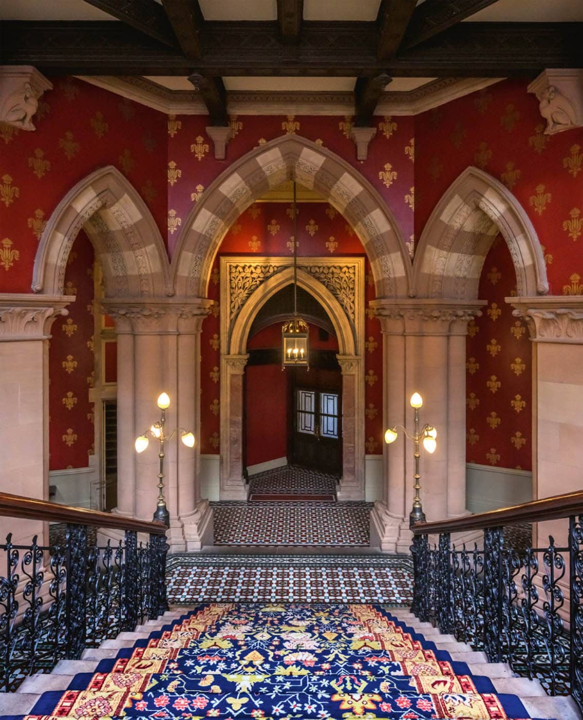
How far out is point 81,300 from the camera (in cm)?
863

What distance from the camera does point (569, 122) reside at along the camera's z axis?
473 cm

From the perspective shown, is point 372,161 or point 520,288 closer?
point 520,288

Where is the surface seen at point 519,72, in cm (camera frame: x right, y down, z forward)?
(190, -239, 475)

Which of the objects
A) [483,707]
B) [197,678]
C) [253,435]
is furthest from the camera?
[253,435]

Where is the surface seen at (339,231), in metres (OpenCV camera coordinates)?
(0.80, -2.14, 9.49)

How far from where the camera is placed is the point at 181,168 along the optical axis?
22.1 ft

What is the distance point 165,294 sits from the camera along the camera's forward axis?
21.8 feet

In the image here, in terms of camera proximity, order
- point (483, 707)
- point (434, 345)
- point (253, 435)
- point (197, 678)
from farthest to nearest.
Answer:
point (253, 435) > point (434, 345) > point (197, 678) > point (483, 707)

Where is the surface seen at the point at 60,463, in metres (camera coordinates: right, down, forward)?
(-3.45, 1.55, 8.55)

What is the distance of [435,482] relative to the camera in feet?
22.1

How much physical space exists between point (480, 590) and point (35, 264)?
494 cm

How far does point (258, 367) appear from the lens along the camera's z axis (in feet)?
37.7

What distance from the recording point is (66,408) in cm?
852

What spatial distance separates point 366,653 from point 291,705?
2.97 feet

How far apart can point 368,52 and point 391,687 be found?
4.42 m

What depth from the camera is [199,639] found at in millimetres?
3453

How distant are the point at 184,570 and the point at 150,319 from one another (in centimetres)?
291

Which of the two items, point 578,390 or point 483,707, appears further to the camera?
point 578,390

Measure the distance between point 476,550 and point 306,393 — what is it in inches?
322

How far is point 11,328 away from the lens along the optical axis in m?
4.84

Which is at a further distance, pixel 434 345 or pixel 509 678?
pixel 434 345

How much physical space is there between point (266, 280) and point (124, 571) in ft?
20.1
